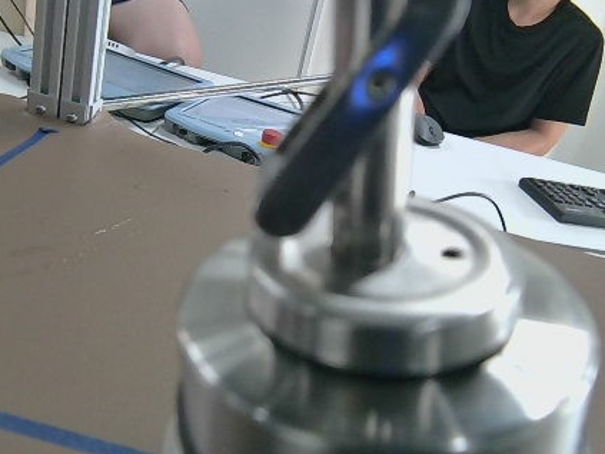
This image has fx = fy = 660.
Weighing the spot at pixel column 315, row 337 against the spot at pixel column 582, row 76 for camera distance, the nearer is the spot at pixel column 315, row 337.
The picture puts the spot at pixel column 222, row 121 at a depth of 99.6 centimetres.
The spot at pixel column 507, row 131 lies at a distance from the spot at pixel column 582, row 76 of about 21.9 centimetres.
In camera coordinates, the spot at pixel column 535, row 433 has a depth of 12.6 centimetres.
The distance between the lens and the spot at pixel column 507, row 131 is 171.3 centimetres.
